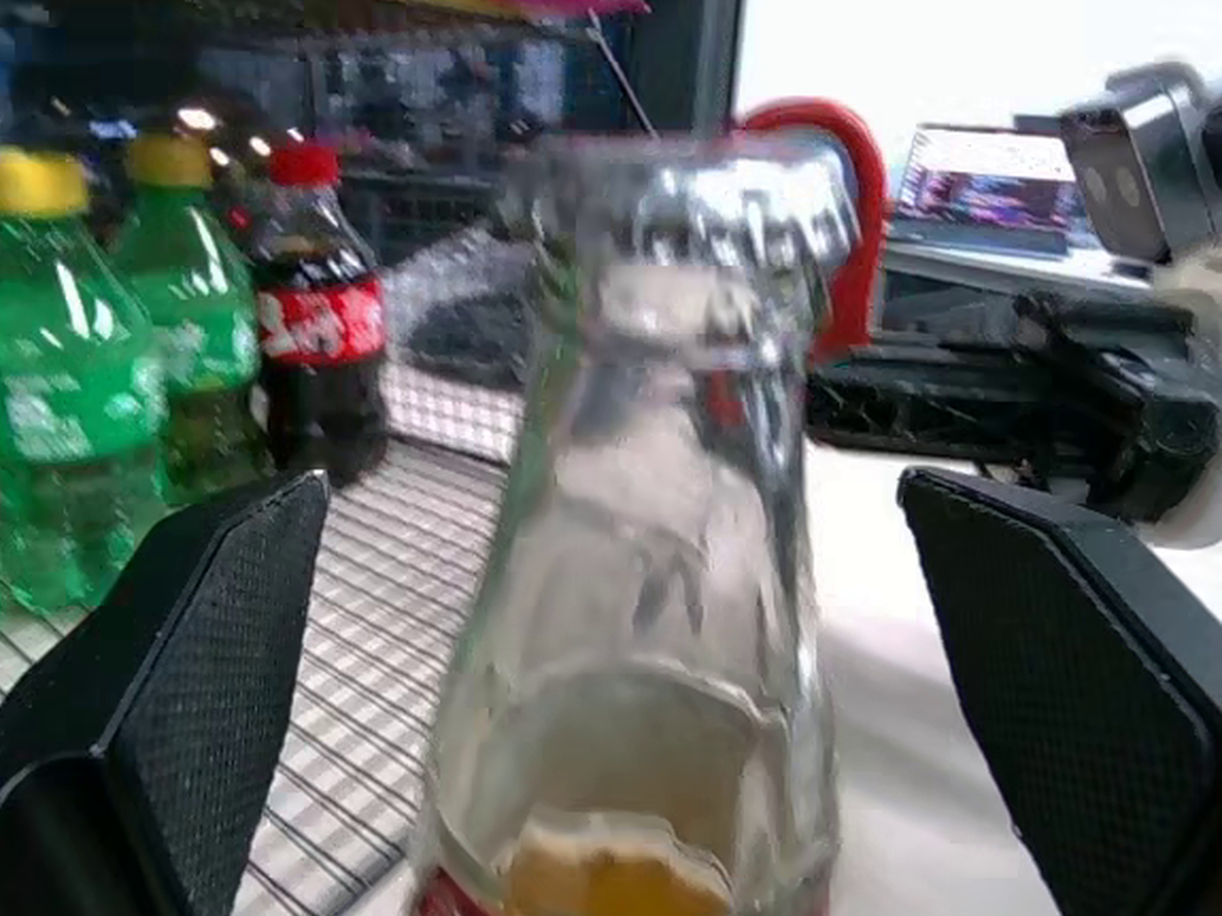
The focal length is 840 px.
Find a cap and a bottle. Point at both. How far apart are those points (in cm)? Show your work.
Cap: at (20, 181), depth: about 25.0 cm
Bottle: at (54, 341), depth: about 26.4 cm
Gap in the image plane: about 4.7 cm
Depth gap = 26.4 - 25.0 = 1.4 cm
Distance = sqrt(gap in the image plane^2 + depth gap^2) = sqrt(4.7^2 + 1.4^2) = 4.9 cm
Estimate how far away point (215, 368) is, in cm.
34.2
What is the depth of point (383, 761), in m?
0.246
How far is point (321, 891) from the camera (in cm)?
20.5
